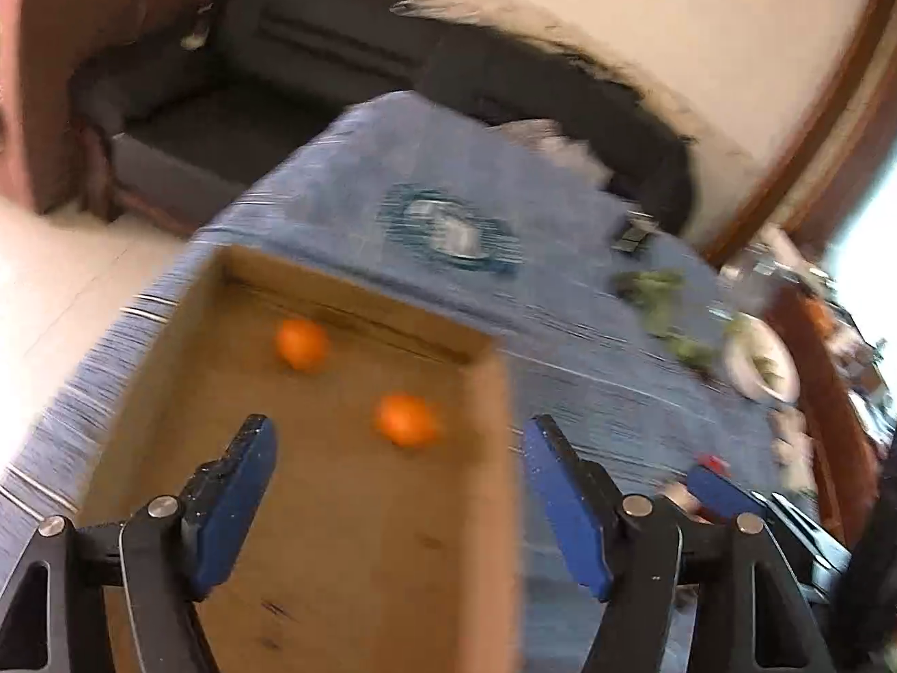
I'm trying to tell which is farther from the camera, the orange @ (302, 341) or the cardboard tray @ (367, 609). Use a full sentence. In this photo, of the orange @ (302, 341) and the cardboard tray @ (367, 609), the more distant one is the orange.
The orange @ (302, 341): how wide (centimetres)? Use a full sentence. Side to side, the width of the orange @ (302, 341) is about 3 cm.
